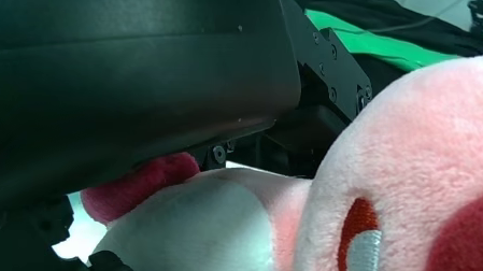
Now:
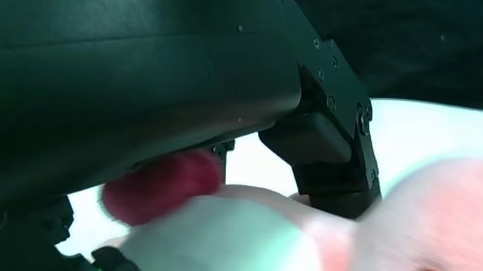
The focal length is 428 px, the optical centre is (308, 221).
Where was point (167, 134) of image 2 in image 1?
on the gripper
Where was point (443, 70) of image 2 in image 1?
hidden
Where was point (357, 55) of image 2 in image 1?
hidden
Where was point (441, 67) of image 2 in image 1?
hidden
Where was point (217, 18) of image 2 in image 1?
on the gripper
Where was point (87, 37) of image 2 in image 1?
on the gripper
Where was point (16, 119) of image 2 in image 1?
on the gripper
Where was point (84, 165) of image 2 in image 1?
on the gripper
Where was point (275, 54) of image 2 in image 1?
on the gripper
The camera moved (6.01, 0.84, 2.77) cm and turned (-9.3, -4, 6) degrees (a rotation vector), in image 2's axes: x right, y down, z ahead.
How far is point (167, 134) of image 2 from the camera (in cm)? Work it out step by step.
Match in image 1: it moves with the camera, so can't triangulate
Depth ≈ 6.7 cm
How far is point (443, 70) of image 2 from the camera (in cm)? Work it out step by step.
Match in image 1: hidden, so can't triangulate
Depth ≈ 73.7 cm
